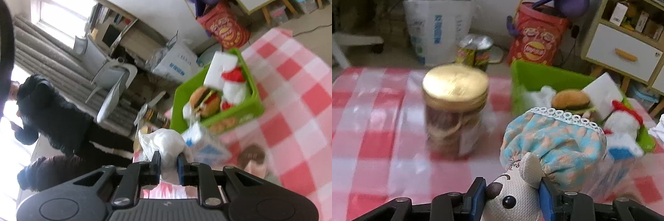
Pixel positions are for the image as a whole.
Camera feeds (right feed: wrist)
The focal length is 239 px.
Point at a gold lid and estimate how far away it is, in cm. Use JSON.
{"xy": [455, 83], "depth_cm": 27.9}
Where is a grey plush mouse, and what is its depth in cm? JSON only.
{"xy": [511, 216], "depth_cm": 12.5}
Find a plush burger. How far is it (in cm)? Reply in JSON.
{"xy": [573, 102], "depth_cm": 38.2}
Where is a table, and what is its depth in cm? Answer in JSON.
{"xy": [355, 144], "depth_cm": 29.9}
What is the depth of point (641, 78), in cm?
106.3
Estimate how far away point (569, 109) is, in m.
0.39
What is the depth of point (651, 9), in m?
0.97
